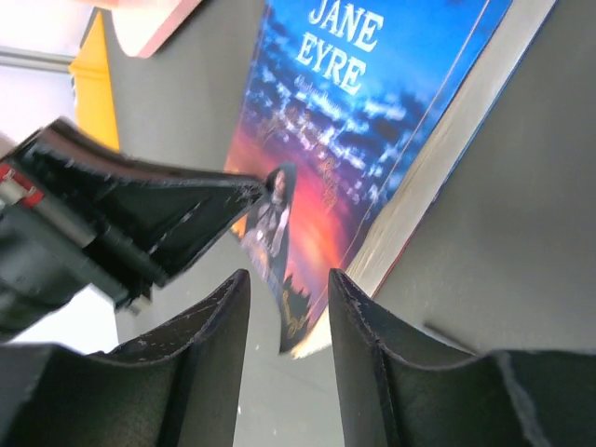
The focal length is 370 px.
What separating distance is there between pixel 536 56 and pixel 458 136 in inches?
1.46

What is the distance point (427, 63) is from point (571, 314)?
0.107 metres

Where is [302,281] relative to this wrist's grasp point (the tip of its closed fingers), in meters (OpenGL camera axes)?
(0.006, -0.011, -0.058)

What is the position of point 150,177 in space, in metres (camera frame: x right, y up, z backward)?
(-0.078, 0.026, -0.193)

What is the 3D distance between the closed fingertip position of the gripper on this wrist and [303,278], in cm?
5.8

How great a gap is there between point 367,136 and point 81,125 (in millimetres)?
777

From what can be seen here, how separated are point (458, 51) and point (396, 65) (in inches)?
1.08

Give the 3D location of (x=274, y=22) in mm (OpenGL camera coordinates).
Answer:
(-14, 120, -213)

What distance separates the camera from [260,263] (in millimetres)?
248

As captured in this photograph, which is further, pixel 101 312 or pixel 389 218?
pixel 101 312

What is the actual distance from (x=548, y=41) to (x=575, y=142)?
0.123ft

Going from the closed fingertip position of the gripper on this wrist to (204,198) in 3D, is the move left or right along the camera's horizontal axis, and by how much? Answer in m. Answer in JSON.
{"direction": "left", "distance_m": 0.051}

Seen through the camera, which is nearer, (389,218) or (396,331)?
(396,331)

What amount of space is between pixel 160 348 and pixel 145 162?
163 mm

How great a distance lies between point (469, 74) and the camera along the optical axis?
0.124m

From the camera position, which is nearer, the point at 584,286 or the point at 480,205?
the point at 584,286

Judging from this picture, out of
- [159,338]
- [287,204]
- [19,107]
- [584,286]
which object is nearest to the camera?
[159,338]

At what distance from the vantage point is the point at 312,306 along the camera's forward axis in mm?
195

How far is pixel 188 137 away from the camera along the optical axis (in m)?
0.379

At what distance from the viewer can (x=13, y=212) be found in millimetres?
158

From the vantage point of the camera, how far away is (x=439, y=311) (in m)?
0.176

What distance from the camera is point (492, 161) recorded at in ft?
0.488

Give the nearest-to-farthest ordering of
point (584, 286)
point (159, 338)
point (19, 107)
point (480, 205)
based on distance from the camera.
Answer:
point (159, 338) < point (584, 286) < point (480, 205) < point (19, 107)

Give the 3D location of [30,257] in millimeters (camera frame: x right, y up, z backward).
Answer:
(-131, -15, -176)

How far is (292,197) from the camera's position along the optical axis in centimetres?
21.2

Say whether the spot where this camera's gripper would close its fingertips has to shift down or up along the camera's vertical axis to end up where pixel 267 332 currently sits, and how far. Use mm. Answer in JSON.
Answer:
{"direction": "down", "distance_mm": 68}

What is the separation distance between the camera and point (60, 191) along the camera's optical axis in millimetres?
168
